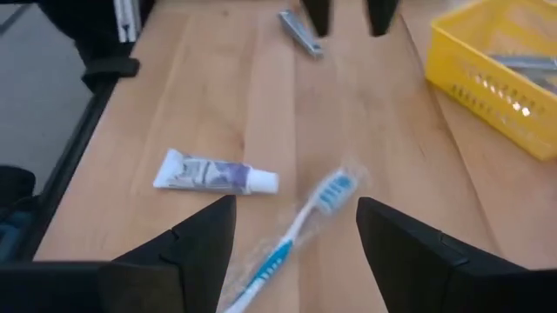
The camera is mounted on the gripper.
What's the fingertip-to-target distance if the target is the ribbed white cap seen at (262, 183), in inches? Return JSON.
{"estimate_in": 4.1}
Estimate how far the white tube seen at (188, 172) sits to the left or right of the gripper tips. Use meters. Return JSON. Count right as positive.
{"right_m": -0.081}
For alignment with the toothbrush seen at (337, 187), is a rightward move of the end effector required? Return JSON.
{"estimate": true}
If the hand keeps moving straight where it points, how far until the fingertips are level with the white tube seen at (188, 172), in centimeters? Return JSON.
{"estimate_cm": 11.0}
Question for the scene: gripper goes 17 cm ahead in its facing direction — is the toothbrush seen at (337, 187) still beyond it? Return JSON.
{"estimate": false}
